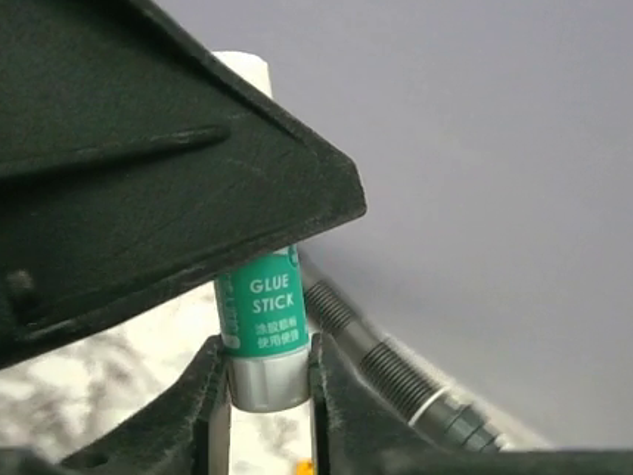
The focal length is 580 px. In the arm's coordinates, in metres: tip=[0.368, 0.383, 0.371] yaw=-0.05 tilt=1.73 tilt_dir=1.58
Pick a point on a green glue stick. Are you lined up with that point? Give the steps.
Green glue stick: at (261, 311)
Where the gripper would land if it went straight down: (278, 348)
Error right in the image: about -0.010 m
Error up in the image: about -0.014 m, ignoring height (the point only appears above the landing spot because of the viewpoint)
Image right, in the arm's axes = (cos(yaw), sin(yaw)) = (cos(-0.05), sin(-0.05)) = (0.999, -0.050)
Image up, in the arm's axes = (-sin(yaw), cos(yaw)) = (0.050, 0.999)
Move = error right * image right + error up * image up = -0.010 * (0.999, -0.050) + (-0.014) * (0.050, 0.999) = (-0.011, -0.013) m
New position = tip + move = (0.368, 0.383) + (-0.011, -0.013) = (0.357, 0.370) m
Length of the move = sqrt((-0.011)^2 + (-0.013)^2) = 0.017 m
Lined up (within 0.02 m)? 0.017 < 0.02, so yes
